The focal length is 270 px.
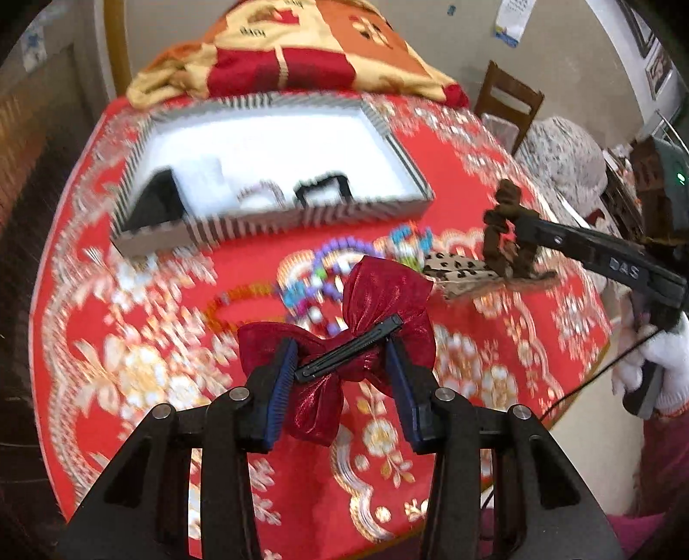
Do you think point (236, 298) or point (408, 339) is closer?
point (408, 339)

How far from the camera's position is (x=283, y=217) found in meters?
0.225

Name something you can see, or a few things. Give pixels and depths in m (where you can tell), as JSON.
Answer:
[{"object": "wooden chair", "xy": [508, 99], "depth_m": 0.791}, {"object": "black hair tie", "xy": [321, 185]}, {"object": "dark red bow hair clip", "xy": [378, 296], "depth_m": 0.131}, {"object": "silvery bracelet", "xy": [261, 195]}, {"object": "folded blanket", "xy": [291, 55], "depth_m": 0.360}, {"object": "striped box", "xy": [309, 214], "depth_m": 0.235}]

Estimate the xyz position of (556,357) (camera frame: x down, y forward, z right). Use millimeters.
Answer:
(102, 262, 284)

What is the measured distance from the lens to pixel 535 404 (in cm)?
22.5

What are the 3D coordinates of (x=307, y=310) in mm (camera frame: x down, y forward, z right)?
(25, 211, -29)

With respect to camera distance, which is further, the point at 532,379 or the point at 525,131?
the point at 525,131

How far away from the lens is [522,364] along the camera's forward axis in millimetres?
245

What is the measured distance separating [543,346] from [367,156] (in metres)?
0.340

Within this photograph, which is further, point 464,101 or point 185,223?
point 464,101

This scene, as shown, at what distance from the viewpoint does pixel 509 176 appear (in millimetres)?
432

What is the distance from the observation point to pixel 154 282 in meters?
0.195

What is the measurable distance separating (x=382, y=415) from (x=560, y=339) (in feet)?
0.944

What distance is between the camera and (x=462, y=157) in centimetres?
40.7

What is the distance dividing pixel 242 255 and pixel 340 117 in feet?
0.939

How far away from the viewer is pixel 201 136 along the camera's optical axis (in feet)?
0.938

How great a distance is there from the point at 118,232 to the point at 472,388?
1.190 feet

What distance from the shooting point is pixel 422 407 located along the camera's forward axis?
0.228ft
